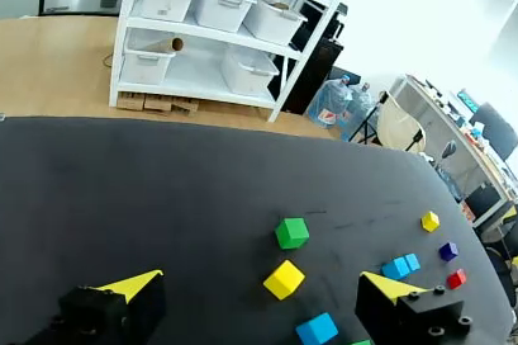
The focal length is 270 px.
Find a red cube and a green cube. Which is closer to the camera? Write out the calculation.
Red cube: at (457, 279), depth: about 41.5 cm
Green cube: at (291, 232), depth: about 32.9 cm
Compare the depths: 32.9 < 41.5
Closer to the camera: green cube
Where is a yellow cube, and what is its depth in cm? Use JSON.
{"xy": [286, 277], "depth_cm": 28.2}
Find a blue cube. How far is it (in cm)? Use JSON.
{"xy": [319, 330], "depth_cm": 25.1}
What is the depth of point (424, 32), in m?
2.215
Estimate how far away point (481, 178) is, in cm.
222.3
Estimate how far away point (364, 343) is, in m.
0.254
